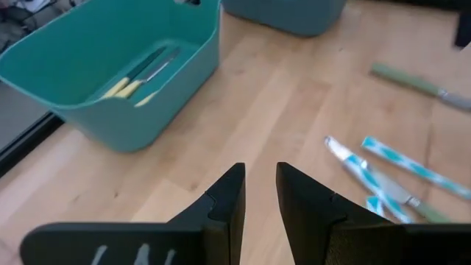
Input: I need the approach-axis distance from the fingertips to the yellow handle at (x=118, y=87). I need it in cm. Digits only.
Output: 32.1
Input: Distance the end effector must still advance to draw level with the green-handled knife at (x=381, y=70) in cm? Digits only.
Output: 30.9
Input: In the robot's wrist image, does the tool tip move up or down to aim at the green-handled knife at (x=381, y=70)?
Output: up
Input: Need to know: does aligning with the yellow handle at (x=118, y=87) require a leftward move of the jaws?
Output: yep
